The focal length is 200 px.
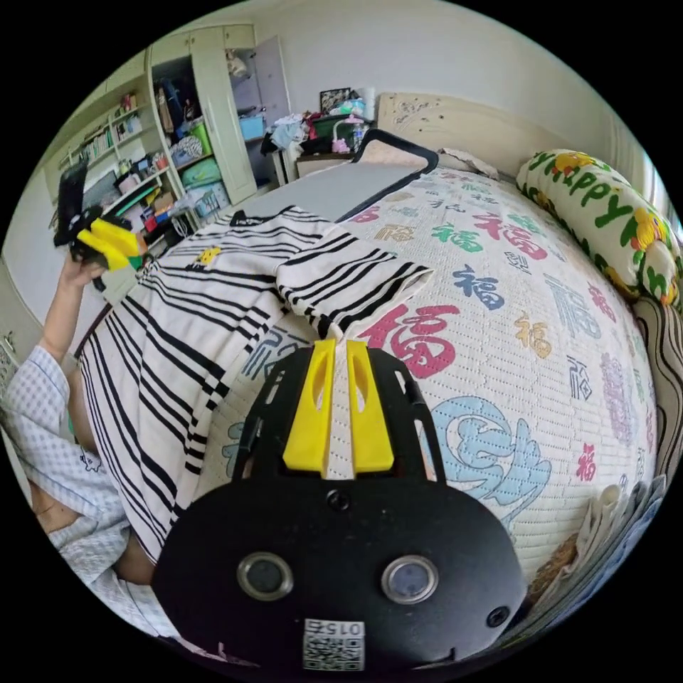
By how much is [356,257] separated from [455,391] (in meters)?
0.239

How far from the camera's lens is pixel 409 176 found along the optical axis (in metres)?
0.656

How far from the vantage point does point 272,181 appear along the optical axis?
6.706ft

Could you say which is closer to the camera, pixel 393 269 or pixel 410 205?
pixel 393 269

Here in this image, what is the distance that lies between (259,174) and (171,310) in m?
2.880

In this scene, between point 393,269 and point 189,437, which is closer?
point 189,437

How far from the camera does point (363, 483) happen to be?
48mm

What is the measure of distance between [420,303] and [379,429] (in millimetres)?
203

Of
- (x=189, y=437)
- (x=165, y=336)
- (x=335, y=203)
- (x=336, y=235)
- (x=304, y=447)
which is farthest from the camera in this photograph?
(x=335, y=203)

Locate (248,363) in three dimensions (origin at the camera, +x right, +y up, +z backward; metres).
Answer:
(-0.110, -0.018, -0.217)

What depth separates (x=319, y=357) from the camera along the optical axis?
0.341 ft

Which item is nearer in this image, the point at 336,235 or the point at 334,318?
the point at 334,318

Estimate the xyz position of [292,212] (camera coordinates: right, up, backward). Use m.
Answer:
(-0.118, 0.312, -0.395)

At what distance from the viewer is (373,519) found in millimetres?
40

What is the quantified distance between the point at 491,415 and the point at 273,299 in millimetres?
283

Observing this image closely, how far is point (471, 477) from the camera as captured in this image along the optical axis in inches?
5.08

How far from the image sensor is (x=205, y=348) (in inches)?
8.75

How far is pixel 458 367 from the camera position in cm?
18.4

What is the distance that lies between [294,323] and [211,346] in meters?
0.113

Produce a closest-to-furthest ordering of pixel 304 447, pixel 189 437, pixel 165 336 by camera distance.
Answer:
pixel 304 447 → pixel 189 437 → pixel 165 336

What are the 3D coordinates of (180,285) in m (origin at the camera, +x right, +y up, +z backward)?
(-0.325, 0.123, -0.311)

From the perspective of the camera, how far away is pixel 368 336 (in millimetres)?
216

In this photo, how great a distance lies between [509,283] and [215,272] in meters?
0.502
